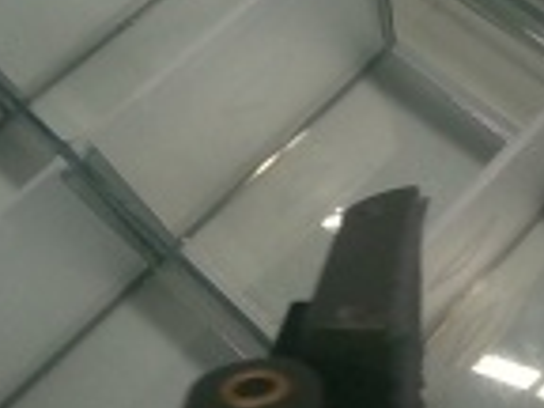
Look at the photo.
Compared with the surface at (527, 387), is the surface at (508, 28) closer to the camera?
A: No B: Yes

A: No

What's the camera's distance to the surface at (447, 141)?
A: 0.16 metres B: 0.11 metres

A: 0.16 metres

depth from camera for the surface at (24, 205)
A: 0.13 metres B: 0.04 metres C: 0.08 metres D: 0.22 metres

A: 0.13 metres

Which one is more distant from the lens: the surface at (425, 17) or the surface at (149, 130)?
A: the surface at (149, 130) B: the surface at (425, 17)

B: the surface at (425, 17)

I need the actual distance from the surface at (447, 141) to the surface at (425, 17), not the on-screen one.
A: 0.03 metres B: 0.02 metres

A: 0.03 metres

